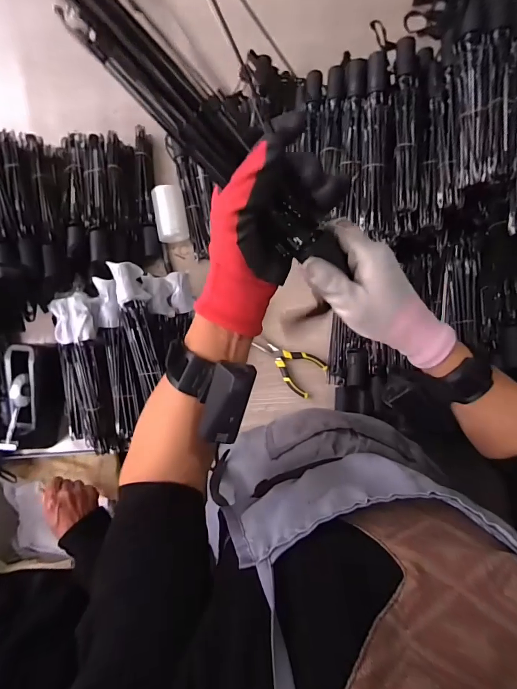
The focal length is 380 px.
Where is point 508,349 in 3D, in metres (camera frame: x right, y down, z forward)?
(0.361, 0.008, 0.548)

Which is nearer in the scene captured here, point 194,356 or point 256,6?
point 194,356

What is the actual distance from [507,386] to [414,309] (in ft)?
0.36

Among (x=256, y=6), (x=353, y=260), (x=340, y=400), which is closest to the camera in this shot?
(x=353, y=260)

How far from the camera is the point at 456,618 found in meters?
0.21

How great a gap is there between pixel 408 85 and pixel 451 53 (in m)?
0.07

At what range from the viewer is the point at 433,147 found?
624 millimetres

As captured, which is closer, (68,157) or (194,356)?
(194,356)

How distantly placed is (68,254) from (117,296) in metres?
0.13

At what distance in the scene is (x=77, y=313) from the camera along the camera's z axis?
25.30 inches

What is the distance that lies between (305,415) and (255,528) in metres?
0.23

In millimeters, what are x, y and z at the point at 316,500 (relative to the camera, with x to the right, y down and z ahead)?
(43, 117, 285)

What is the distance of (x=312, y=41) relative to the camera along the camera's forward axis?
84.2 cm

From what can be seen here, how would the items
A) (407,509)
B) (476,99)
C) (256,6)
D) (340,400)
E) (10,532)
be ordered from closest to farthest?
(407,509) < (476,99) < (340,400) < (10,532) < (256,6)

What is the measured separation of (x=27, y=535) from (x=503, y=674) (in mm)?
880

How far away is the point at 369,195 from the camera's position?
63.4 centimetres

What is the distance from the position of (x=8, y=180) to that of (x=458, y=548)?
0.82 meters

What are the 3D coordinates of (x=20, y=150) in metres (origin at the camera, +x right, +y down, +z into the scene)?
(-0.430, -0.351, 0.686)

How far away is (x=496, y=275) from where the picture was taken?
0.59 m

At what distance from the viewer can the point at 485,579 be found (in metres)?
0.23

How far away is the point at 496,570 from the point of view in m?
0.23

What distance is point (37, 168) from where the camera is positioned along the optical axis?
70.7 centimetres

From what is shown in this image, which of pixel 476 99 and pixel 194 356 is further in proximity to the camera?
pixel 476 99
